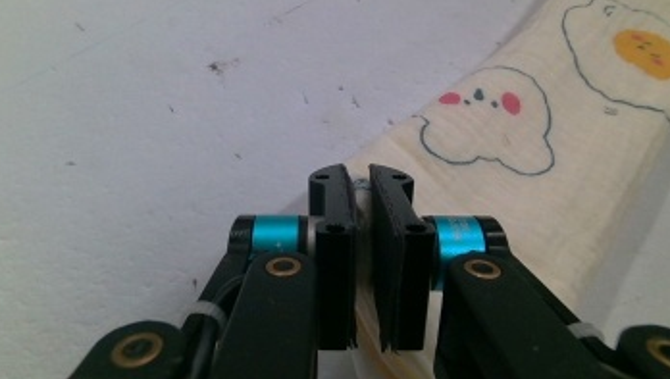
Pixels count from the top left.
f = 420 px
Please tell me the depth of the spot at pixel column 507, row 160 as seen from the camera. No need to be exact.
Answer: 17 cm.
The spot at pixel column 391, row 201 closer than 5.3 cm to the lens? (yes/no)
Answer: No.
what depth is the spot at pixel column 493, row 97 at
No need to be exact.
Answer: 18 cm.
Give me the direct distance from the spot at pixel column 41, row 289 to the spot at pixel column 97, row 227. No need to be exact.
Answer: 2 cm.
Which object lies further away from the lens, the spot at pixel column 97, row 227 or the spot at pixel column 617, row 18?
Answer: The spot at pixel column 617, row 18.
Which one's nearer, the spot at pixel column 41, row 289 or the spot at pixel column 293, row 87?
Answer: The spot at pixel column 41, row 289.
